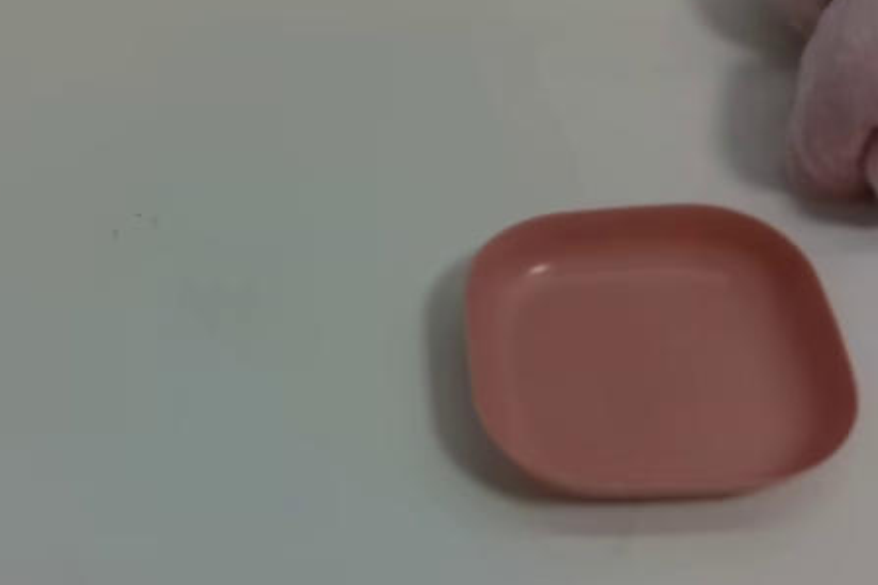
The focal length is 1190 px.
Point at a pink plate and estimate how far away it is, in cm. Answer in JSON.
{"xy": [657, 348], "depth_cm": 45.7}
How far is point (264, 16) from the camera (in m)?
0.62
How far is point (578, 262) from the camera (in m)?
0.48
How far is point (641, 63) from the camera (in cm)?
57.1
